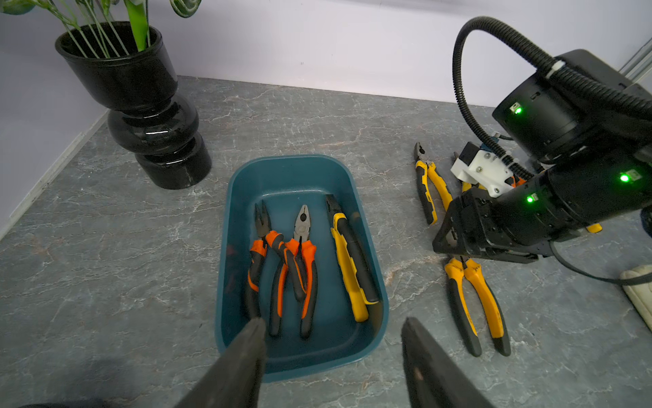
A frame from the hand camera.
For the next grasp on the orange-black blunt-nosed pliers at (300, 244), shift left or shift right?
left

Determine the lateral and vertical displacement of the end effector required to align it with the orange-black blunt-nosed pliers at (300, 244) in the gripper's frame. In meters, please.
left by 0.039 meters, then down by 0.103 meters

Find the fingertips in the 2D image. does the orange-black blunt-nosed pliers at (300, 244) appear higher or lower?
higher

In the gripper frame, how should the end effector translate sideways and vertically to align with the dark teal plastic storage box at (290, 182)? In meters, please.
left by 0.060 meters, then down by 0.051 meters

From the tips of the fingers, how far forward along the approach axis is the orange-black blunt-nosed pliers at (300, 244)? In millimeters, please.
roughly 193 millimeters

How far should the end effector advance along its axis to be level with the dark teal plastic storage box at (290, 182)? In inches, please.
roughly 10.8 inches

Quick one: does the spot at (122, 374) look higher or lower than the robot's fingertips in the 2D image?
lower

